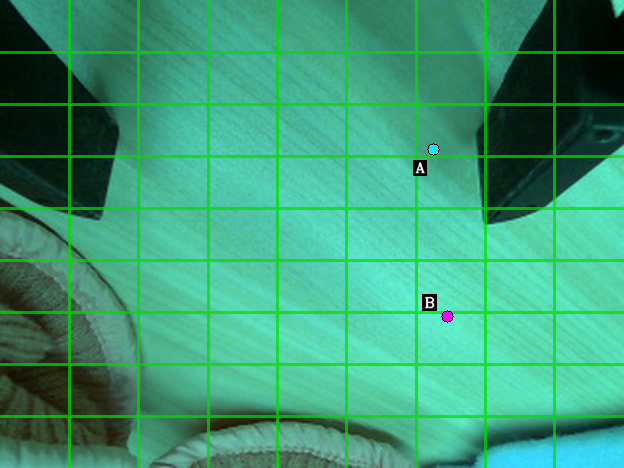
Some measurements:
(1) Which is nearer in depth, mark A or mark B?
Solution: Mark A is in front.
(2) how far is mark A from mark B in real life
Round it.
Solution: The distance is about 2 inches.
